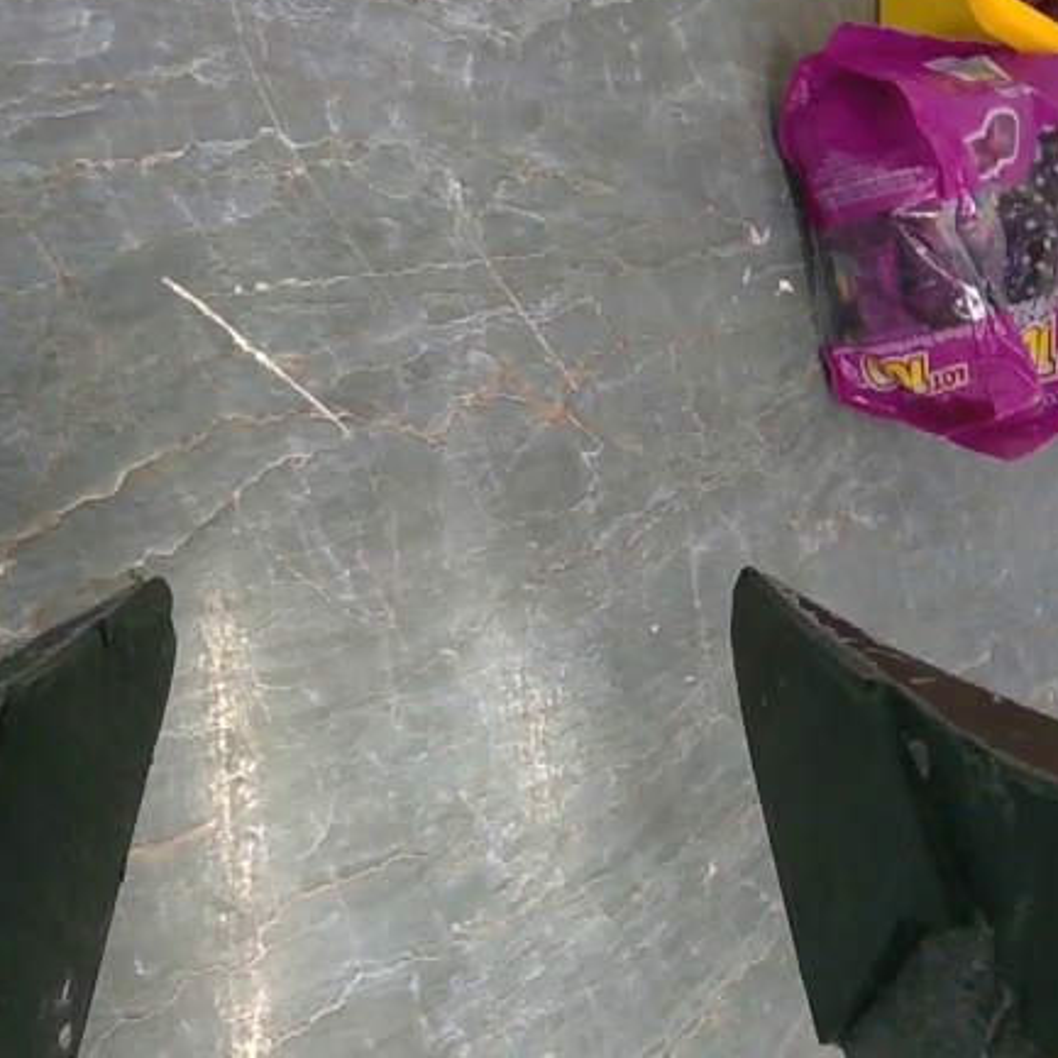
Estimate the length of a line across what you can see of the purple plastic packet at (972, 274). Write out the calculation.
Actual size ≈ 17.0 cm
Edge pixels: (924, 36), (1009, 458)
Apparent size = √((1009 - 924)² + (458 - 36)²) = 430 px
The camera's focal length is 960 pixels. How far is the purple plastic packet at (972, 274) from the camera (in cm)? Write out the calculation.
Depth = focal length × actual size / apparent size = 960 × 17.0 / 430 = 38.0 cm
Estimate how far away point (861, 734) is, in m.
0.099
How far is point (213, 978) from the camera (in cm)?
26.0
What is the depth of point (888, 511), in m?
0.428
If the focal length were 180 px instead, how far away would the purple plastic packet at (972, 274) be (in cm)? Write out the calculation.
Depth = focal length × actual size / apparent size = 180 × 17.0 / 430 = 7.1 cm
